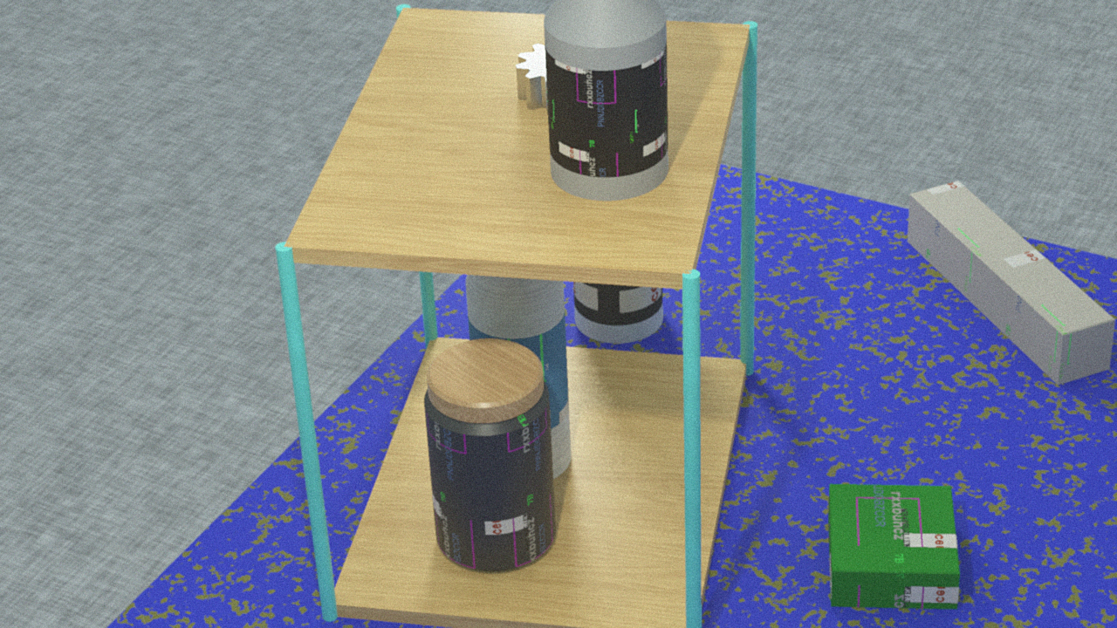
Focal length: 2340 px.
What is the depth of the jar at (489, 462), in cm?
142.2
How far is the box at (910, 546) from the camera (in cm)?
137.1
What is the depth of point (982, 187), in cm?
325.5
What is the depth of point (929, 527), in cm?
140.6
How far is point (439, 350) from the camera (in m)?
1.61
